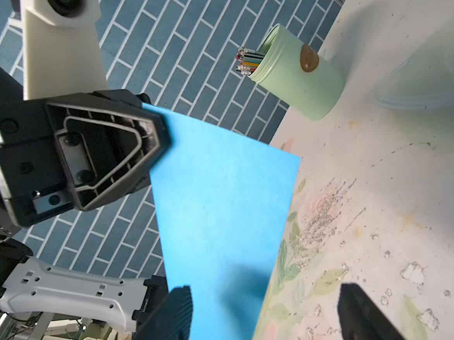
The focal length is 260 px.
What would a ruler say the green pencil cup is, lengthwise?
About 0.183 metres.
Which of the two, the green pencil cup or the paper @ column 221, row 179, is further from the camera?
The green pencil cup.
